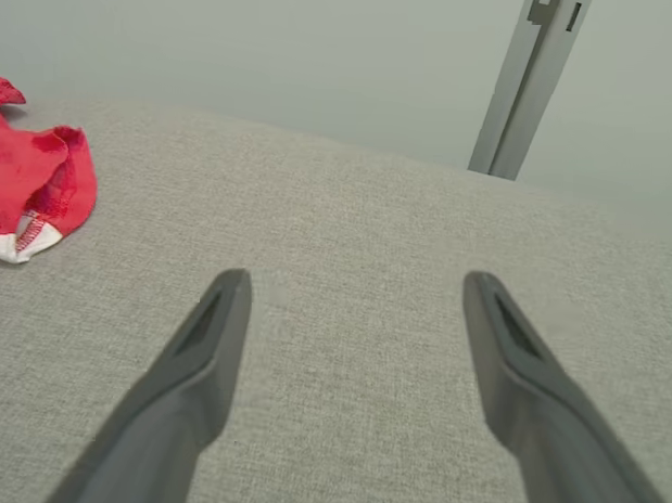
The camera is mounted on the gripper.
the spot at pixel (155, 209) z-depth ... 31.9 centimetres.
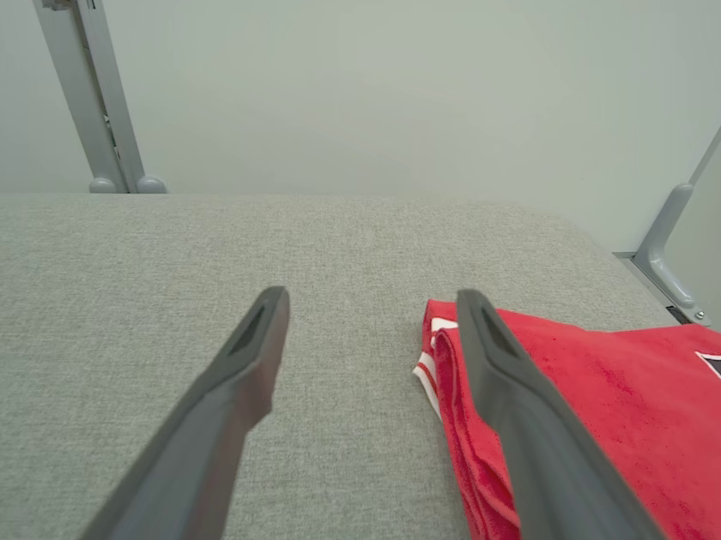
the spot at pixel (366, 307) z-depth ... 26.5 centimetres.
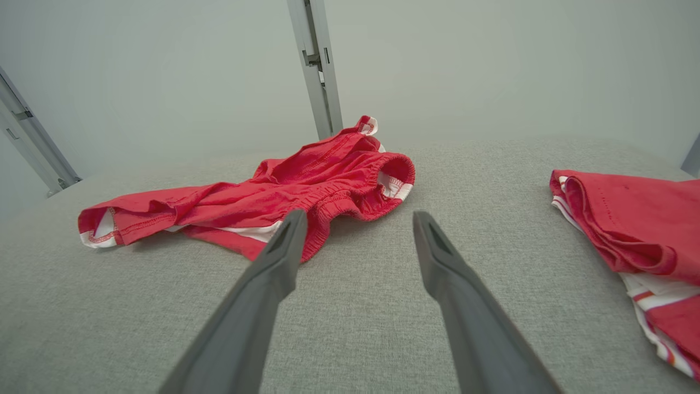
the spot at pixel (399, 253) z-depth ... 23.5 centimetres.
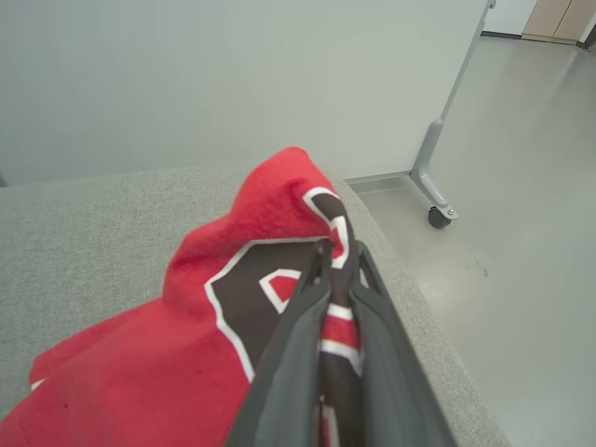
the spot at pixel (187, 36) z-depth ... 49.2 centimetres.
